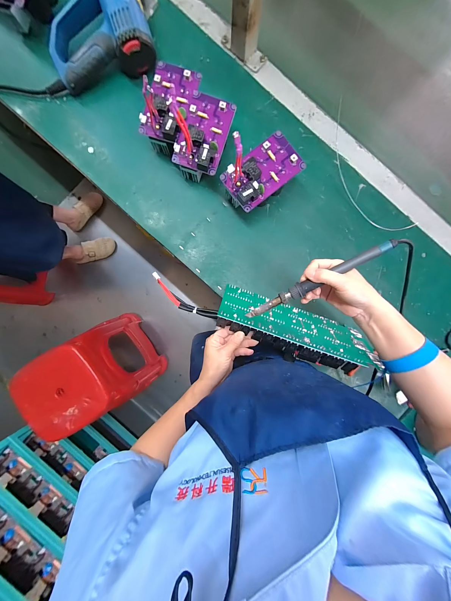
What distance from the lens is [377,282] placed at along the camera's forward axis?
0.46m

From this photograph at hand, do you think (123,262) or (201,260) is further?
(123,262)

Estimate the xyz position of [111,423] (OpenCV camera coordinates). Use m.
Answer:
(-0.529, 0.573, 1.001)

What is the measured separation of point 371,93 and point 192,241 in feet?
1.84

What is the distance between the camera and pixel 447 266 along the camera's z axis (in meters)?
0.45

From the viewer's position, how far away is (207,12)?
45.2 centimetres

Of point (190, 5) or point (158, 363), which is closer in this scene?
point (190, 5)

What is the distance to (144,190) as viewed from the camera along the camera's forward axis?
455mm

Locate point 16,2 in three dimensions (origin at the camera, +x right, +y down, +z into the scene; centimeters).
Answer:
(-38.4, -54.7, 39.5)

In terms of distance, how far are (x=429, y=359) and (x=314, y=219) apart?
0.32m

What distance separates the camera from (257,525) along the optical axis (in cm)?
15.6

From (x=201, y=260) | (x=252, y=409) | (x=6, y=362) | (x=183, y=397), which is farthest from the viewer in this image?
(x=6, y=362)

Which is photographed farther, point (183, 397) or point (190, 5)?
point (190, 5)

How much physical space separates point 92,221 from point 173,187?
0.96m

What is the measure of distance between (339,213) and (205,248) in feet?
0.96

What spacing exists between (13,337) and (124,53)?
4.359 ft

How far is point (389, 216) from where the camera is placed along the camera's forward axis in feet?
1.48

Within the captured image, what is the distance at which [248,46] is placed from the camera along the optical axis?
43.1cm

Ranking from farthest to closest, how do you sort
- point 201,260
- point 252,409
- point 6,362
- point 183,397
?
point 6,362 → point 201,260 → point 183,397 → point 252,409

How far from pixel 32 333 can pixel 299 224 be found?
139.3 cm

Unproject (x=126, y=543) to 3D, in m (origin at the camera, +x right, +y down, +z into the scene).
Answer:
(-0.082, 0.201, 0.178)

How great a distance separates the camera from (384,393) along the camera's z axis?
456 mm

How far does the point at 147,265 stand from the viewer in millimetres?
1170
